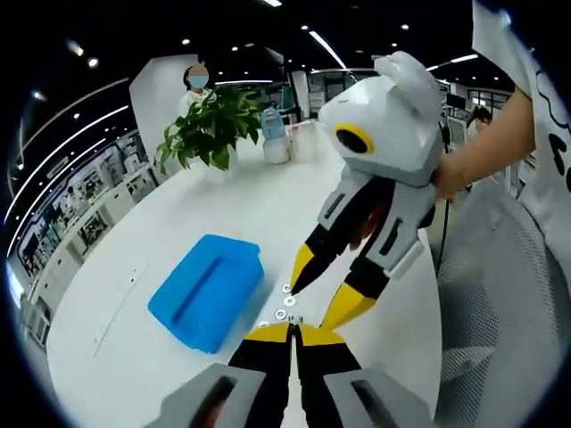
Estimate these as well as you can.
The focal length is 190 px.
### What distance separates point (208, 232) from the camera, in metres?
Estimated at 0.405 metres.

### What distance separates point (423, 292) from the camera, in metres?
Estimated at 0.213 metres.

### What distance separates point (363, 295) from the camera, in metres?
Estimated at 0.117 metres.

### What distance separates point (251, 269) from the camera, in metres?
Estimated at 0.257 metres.

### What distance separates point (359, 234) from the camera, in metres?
Estimated at 0.172 metres.

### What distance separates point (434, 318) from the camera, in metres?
Estimated at 0.179 metres.

